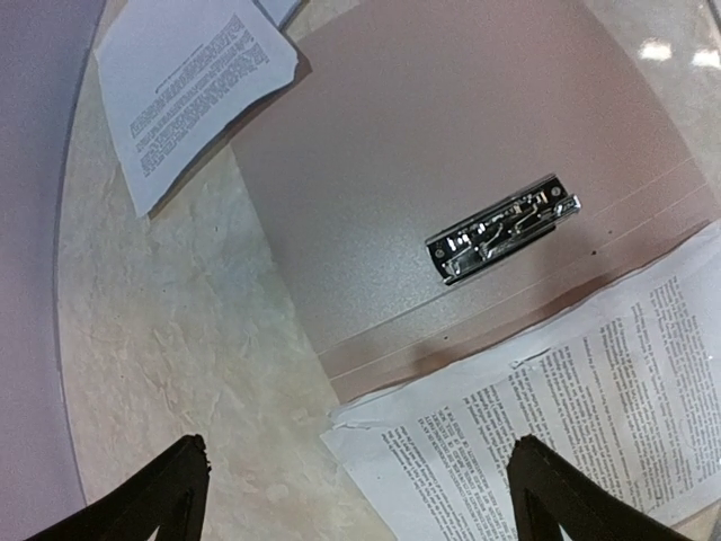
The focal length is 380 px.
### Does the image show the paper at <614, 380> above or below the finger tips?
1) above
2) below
1

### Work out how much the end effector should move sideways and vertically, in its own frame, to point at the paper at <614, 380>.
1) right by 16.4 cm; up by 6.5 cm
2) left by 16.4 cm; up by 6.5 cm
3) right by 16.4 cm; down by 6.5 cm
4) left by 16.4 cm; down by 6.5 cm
3

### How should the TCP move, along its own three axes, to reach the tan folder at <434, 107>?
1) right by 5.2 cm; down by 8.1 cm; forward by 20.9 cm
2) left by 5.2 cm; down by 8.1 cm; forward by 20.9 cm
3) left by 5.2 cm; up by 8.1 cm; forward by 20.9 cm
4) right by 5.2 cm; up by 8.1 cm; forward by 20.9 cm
4

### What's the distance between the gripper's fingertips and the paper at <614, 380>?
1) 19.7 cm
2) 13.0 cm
1

